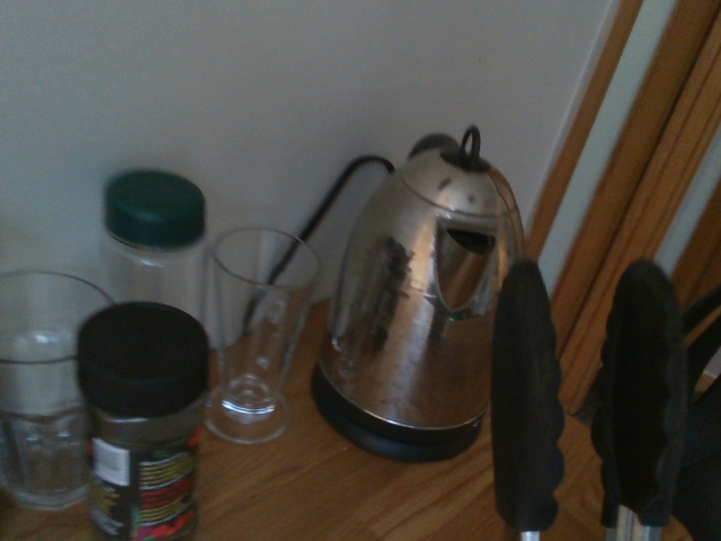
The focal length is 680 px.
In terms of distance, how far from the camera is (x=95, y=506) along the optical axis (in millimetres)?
366

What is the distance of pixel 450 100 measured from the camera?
2.157 ft

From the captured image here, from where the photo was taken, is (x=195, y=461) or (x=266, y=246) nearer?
(x=195, y=461)

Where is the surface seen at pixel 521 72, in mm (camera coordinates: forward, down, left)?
(735, -205, -170)

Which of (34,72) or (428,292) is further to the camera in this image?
(428,292)

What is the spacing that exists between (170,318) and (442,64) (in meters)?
0.380

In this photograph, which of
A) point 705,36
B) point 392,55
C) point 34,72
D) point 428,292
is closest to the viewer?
point 34,72

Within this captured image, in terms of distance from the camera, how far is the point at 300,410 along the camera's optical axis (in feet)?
1.714

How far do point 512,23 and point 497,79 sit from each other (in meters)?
0.057

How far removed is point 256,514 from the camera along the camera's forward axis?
43.9 centimetres

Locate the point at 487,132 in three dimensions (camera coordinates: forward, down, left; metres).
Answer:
(0.746, -0.144, -0.137)

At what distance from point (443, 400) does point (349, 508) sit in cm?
10.0

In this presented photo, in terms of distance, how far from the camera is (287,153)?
0.524 m

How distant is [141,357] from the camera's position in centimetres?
32.4

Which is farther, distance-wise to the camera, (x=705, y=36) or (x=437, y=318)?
(x=705, y=36)

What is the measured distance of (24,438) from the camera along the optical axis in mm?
376

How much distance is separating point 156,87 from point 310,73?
5.00 inches

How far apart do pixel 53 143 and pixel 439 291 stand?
9.71 inches

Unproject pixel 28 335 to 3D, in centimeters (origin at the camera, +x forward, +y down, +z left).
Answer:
(42.0, 4.3, 20.3)

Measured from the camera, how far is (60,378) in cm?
35.6

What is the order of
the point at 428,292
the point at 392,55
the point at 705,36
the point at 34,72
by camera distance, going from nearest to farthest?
the point at 34,72 → the point at 428,292 → the point at 392,55 → the point at 705,36

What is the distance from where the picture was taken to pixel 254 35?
1.454 feet

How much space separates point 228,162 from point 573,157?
24.04 inches
